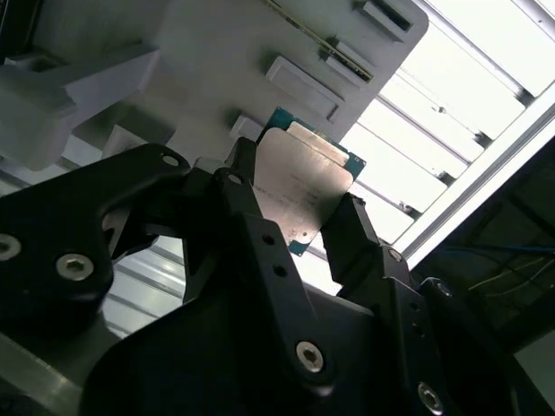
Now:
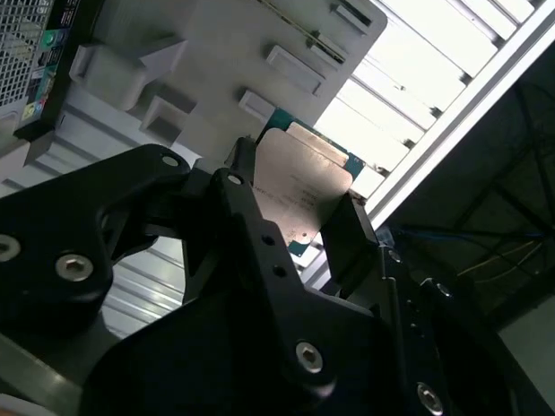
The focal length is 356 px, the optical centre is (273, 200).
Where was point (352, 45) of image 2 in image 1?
[381, 55]
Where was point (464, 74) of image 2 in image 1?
[522, 92]
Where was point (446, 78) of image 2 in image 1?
[496, 95]
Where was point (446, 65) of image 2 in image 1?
[497, 80]
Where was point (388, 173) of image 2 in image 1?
[419, 214]
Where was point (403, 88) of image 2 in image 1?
[442, 110]
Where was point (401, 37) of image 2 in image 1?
[442, 46]
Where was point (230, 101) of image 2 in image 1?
[219, 128]
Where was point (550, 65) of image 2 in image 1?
out of view
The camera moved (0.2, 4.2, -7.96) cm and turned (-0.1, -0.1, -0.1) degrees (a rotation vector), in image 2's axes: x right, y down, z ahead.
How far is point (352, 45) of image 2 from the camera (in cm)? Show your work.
Same point in image 1: (381, 55)
Lens distortion: small
With the camera's turn undone = (381, 55) rotated by (0.1, 0.1, 0.1) degrees = (382, 54)
Disparity in x = 382 − 352 = 30 px
Pixels from centre = 382 − 273 = 109 px
Depth = (focal length × move right − pixels from centre × move ahead) / disparity = (356 × 0.2 − 109 × (-7.96)) / 30 = (71.2 − (-867.64)) / 30 = 938.84 / 30 = 31.3 cm
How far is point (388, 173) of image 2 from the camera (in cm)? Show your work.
Same point in image 1: (419, 214)
Lens distortion: small
With the camera's turn undone = (419, 214) rotated by (0.1, 0.1, 0.1) degrees = (420, 214)
Disparity in y = 214 − 173 = 41 px
Pixels from centre = 214 − 200 = 14 px
Depth = (focal length × move down − pixels from centre × move ahead) / disparity = (356 × 4.2 − 14 × (-7.96)) / 41 = (1495.2 − (-111.44)) / 41 = 1606.64 / 41 = 39.2 cm
